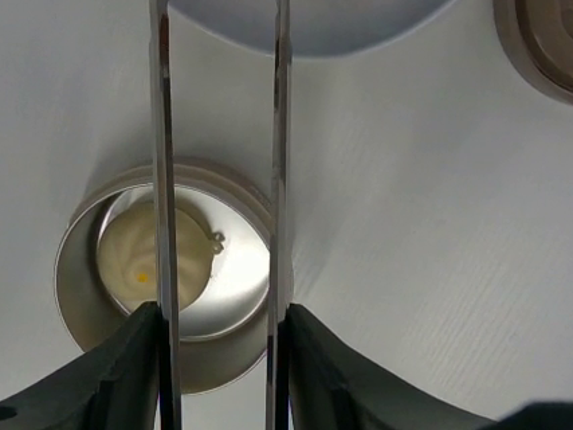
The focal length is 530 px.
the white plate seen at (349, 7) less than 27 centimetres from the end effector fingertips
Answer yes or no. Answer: yes
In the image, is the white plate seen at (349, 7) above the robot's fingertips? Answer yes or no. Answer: yes
